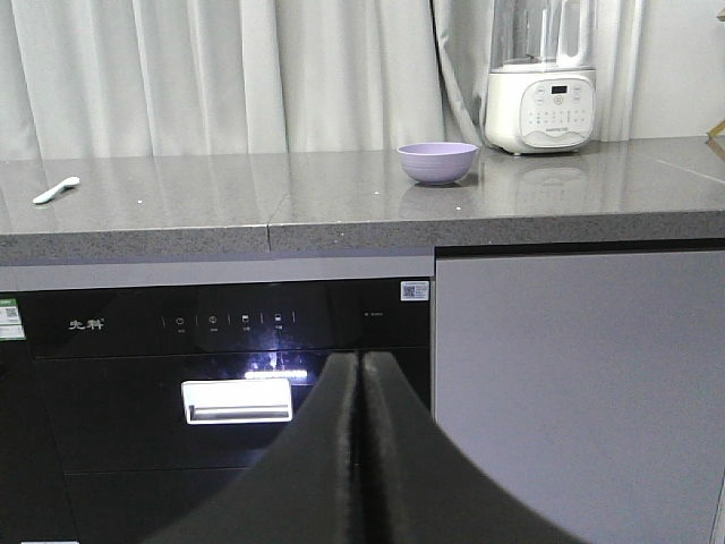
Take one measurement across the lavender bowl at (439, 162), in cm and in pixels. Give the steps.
Physical span: about 11.7 cm
Edge pixels: (401, 165), (472, 161)
Apparent span = sqrt((472 - 401)^2 + (165 - 161)^2) = 71 px
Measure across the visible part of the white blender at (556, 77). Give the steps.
Physical span: about 20.5 cm
Edge pixels: (490, 76), (594, 78)
Apparent span = sqrt((594 - 490)^2 + (78 - 76)^2) = 104 px
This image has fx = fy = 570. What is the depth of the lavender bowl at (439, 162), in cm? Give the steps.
Distance = focal length * physical span / apparent span = 570 * 11.7 / 71 = 93.9 cm
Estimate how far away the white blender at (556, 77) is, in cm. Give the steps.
Distance = focal length * physical span / apparent span = 570 * 20.5 / 104 = 112.4 cm
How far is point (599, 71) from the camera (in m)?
1.297
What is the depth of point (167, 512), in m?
0.955
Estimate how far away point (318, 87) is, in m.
1.346
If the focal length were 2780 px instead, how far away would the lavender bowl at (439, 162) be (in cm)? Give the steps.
Distance = focal length * physical span / apparent span = 2780 * 11.7 / 71 = 458.1 cm
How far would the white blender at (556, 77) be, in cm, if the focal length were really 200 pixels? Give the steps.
Distance = focal length * physical span / apparent span = 200 * 20.5 / 104 = 39.4 cm
